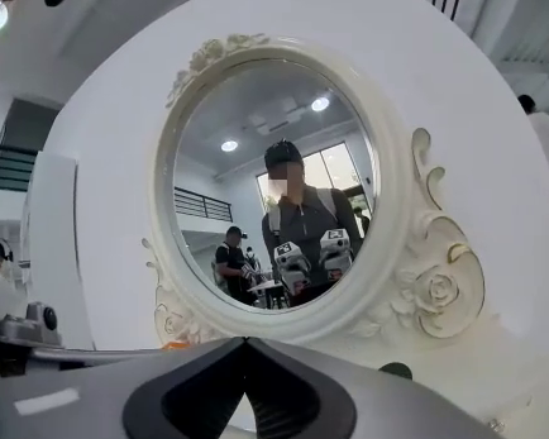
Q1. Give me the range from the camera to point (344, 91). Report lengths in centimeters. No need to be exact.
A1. About 30 cm.

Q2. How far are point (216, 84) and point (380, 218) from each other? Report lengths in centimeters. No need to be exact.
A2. About 48 cm.

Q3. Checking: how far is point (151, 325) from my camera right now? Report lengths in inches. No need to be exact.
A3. About 16 in.

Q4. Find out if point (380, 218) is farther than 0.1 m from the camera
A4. Yes.

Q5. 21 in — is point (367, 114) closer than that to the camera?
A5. Yes.

